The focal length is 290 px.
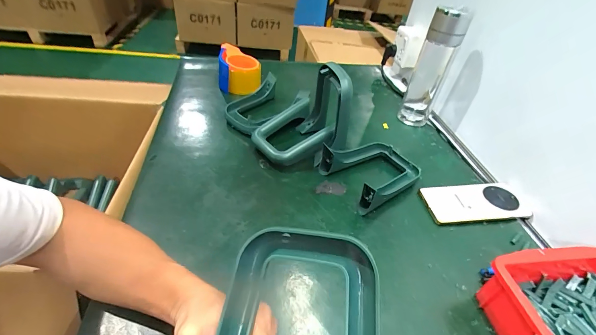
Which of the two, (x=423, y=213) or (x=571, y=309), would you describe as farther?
(x=423, y=213)

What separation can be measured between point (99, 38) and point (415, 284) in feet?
9.394

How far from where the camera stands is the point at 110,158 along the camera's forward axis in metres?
0.692

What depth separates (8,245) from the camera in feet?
0.827

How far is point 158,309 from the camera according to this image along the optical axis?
28.0 centimetres

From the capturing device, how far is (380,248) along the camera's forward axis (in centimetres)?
40.4

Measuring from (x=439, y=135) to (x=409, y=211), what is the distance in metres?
0.253

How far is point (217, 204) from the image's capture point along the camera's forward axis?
0.438 m

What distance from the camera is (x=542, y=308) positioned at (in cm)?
34.7

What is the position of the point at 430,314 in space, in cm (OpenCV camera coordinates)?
(15.9, 17.6, 34.5)

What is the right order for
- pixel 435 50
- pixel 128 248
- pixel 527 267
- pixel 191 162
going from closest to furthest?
pixel 128 248
pixel 527 267
pixel 191 162
pixel 435 50

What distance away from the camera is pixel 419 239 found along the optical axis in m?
0.427

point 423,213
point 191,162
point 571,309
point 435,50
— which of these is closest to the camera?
point 571,309

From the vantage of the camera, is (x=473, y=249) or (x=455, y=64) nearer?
(x=473, y=249)

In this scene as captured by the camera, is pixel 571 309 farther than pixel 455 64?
No

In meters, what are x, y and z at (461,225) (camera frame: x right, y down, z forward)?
(0.257, 0.092, 0.451)

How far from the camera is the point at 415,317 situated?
1.116 feet

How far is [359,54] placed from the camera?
110.1 cm

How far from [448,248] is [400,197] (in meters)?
0.106

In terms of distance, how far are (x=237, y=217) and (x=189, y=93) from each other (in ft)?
1.276

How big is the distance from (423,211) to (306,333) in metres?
0.274

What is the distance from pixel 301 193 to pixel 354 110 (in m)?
0.303

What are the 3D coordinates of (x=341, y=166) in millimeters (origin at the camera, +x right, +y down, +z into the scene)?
(79, -2, 520)
